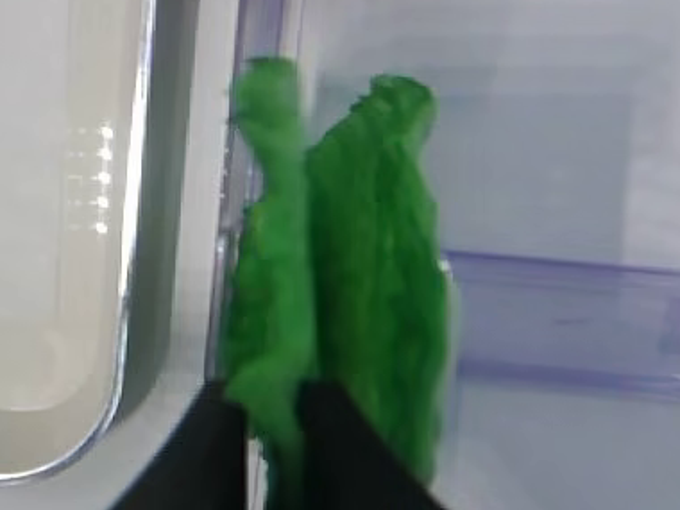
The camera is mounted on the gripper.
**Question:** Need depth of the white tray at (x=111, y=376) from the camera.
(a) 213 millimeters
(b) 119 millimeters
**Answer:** a

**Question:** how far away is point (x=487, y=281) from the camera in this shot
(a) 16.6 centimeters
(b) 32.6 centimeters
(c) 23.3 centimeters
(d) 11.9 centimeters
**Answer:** c

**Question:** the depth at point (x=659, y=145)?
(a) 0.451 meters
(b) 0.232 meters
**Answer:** b

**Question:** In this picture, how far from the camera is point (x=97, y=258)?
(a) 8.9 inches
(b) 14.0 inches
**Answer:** a

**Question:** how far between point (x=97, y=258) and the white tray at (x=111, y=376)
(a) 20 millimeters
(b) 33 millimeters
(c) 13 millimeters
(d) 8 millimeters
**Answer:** b

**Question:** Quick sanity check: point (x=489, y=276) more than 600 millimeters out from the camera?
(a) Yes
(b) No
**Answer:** b

